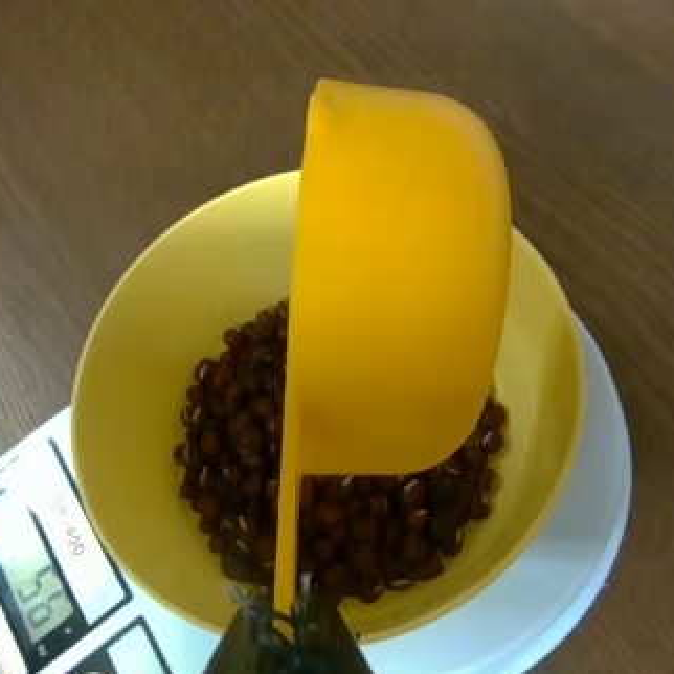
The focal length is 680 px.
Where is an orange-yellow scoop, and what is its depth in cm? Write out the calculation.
Location: (398, 285)
Opposite edges: (289, 345), (493, 365)
Size in pixels = sqrt((493 - 289)**2 + (365 - 345)**2) = 205 px
Actual size ~ 3.2 cm
Distance from the camera = focal length * actual size / size in pixels = 680 * 3.2 / 205 = 10.6 cm
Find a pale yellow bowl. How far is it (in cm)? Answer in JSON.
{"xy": [208, 273], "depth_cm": 19.3}
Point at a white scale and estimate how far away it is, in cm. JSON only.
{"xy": [86, 660], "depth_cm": 20.7}
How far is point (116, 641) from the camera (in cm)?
20.5
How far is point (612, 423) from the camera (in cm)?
18.6
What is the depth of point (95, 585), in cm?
21.4
